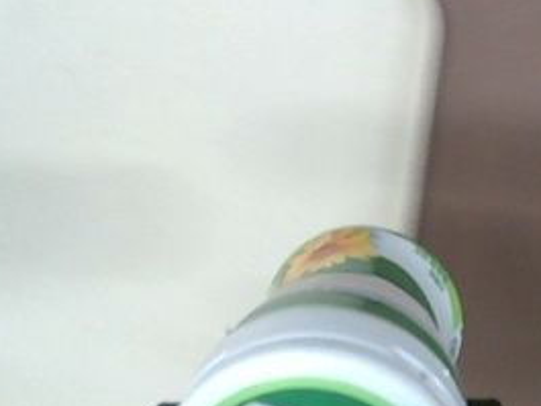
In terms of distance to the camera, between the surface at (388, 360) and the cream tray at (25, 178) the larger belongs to the cream tray at (25, 178).
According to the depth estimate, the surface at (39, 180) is thirty-six centimetres from the camera.
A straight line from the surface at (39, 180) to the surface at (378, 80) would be sixteen centimetres long.
